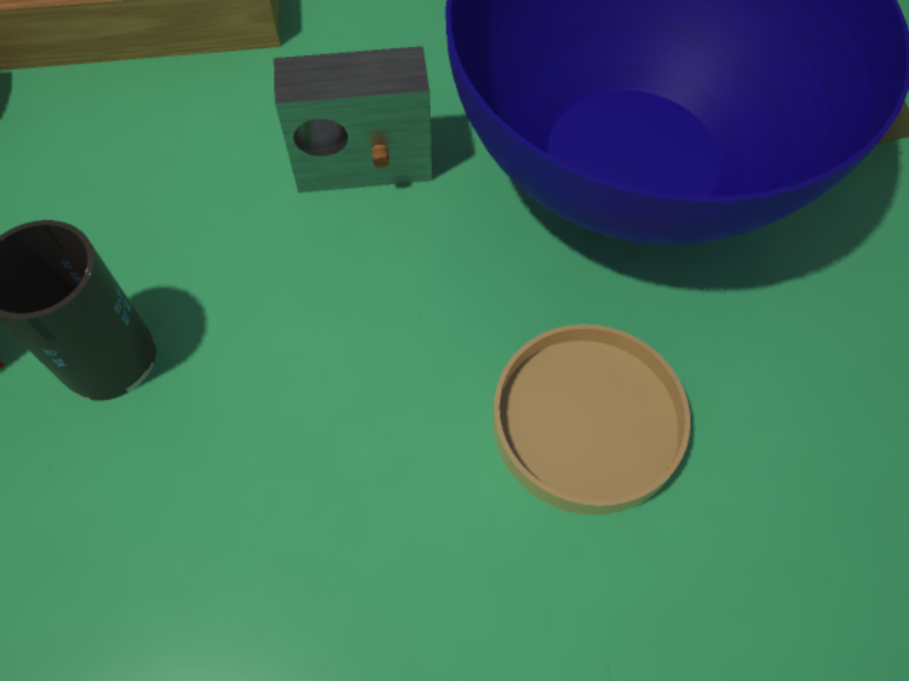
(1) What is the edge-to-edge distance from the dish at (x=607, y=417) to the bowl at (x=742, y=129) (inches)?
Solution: 2.1
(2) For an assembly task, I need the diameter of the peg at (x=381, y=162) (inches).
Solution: 0.4
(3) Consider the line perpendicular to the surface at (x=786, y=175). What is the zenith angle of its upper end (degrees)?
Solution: 52
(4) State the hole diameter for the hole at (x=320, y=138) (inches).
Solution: 1.3
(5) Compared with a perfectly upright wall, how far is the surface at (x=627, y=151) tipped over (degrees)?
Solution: 90
